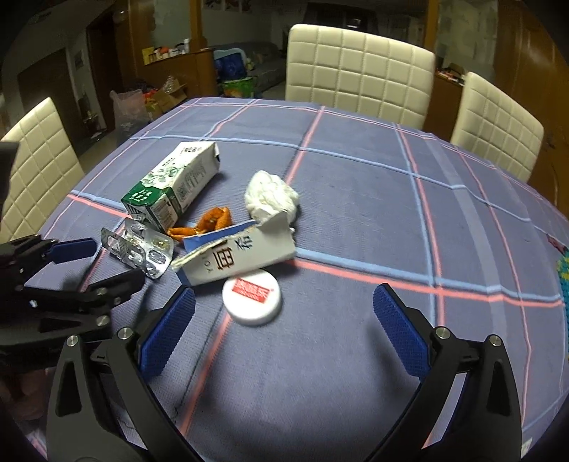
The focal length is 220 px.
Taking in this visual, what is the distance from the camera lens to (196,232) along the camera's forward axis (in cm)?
17.1

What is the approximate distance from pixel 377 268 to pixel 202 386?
0.154 m

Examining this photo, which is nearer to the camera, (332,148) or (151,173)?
(151,173)

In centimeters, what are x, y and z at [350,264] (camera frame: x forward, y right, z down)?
(16.6, 5.3, 2.9)

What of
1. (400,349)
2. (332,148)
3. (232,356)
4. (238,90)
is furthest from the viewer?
(238,90)

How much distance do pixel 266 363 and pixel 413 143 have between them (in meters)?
0.396

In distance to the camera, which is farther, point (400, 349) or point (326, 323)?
point (326, 323)

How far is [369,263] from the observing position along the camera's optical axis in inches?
6.54

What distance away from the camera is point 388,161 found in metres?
0.269

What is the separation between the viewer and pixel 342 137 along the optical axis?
0.309 metres

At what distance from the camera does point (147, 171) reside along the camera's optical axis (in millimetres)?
249

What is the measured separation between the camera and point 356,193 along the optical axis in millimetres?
221

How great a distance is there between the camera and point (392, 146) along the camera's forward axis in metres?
0.303

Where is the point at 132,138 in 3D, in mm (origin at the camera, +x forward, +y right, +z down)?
(335, -304, -180)

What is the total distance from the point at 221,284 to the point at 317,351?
0.082 metres

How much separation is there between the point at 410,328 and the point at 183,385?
0.438ft

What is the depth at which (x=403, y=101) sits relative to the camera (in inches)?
17.53

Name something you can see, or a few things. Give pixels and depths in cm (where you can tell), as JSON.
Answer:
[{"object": "colourful knitted mat", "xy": [563, 280]}, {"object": "torn box", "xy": [242, 256], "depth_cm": 13.8}, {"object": "white round lid", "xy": [252, 296], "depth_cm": 13.6}]
